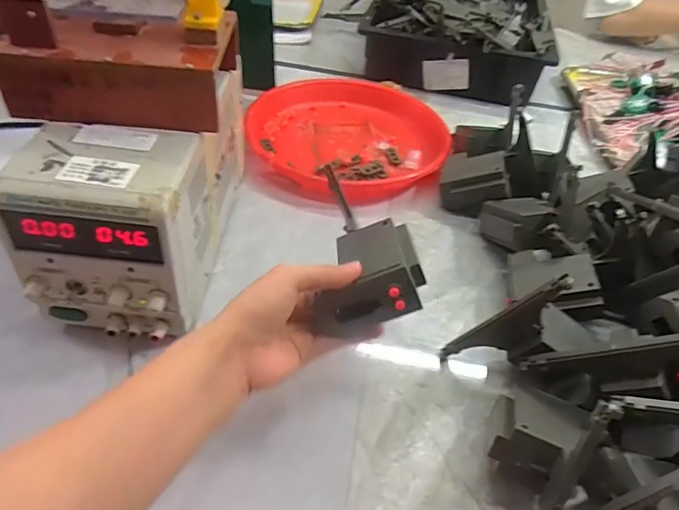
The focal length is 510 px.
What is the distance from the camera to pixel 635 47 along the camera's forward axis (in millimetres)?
1200

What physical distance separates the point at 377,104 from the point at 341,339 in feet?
1.682

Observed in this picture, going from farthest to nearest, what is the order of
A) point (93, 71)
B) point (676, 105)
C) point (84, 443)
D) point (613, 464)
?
point (676, 105) > point (93, 71) > point (613, 464) > point (84, 443)

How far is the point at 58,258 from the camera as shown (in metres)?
0.385

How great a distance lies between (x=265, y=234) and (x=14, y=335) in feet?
0.837

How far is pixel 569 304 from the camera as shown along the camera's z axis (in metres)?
0.459

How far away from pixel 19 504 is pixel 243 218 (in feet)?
1.268

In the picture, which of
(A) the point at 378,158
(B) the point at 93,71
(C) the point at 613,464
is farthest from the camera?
(A) the point at 378,158

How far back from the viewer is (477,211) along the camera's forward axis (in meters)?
0.613

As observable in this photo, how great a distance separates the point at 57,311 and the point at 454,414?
34.3 cm

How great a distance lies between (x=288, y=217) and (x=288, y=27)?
58.1cm

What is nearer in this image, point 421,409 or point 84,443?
point 84,443

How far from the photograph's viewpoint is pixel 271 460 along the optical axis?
381 mm

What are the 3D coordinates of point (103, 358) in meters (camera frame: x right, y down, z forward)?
(-0.204, 0.089, 0.438)

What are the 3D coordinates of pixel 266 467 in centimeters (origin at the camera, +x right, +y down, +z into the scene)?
(-5.4, 15.7, 37.8)

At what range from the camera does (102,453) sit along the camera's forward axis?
0.252m

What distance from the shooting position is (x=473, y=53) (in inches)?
32.55

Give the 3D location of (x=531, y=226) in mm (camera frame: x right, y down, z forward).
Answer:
(195, -29, 525)

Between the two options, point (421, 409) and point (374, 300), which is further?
point (421, 409)

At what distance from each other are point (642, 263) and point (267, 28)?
1.820 ft

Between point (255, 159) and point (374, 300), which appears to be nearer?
point (374, 300)

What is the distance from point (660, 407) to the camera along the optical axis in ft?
1.140

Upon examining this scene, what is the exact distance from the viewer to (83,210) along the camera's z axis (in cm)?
34.7
